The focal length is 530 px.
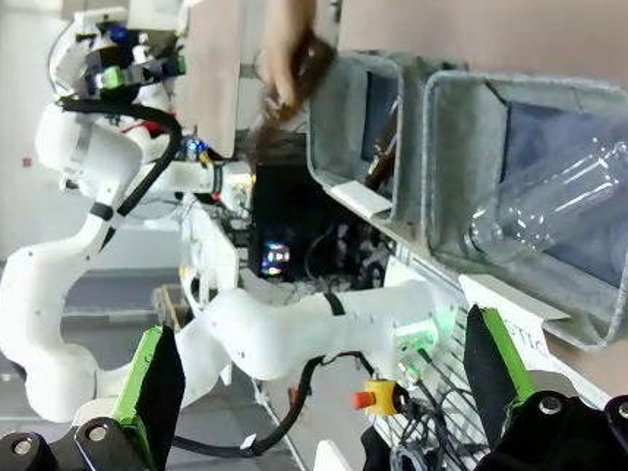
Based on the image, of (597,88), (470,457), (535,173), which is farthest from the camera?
(470,457)

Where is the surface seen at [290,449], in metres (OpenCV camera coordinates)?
(-0.174, 1.656, 3.895)

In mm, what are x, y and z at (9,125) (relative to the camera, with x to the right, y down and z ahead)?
(-3452, -1216, 5279)

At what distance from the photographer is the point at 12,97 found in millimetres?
5207

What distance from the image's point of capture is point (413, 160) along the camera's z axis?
667 millimetres

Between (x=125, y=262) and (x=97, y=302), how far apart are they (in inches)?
22.30

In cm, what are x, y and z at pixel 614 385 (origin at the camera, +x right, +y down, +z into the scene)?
(30.7, 15.7, 47.4)

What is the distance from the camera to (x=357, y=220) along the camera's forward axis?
9.539ft

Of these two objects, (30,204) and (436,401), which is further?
(30,204)

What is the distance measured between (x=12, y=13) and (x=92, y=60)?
5709mm

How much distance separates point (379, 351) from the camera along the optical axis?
3.224 ft

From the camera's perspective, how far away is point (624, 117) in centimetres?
43.9

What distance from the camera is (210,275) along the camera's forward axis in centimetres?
236.0

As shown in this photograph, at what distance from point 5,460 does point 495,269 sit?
1.920 feet

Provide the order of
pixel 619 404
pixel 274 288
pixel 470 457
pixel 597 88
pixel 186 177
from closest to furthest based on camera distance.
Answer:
pixel 619 404, pixel 597 88, pixel 470 457, pixel 186 177, pixel 274 288

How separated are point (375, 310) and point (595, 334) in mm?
546

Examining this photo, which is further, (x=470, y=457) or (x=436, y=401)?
(x=436, y=401)

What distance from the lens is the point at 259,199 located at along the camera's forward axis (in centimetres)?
210.7

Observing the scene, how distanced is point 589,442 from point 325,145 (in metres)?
0.855

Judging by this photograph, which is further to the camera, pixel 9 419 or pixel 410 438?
pixel 9 419

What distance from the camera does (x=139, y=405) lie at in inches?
4.40

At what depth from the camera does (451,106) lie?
59.3 centimetres

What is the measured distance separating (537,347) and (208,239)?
6.587ft
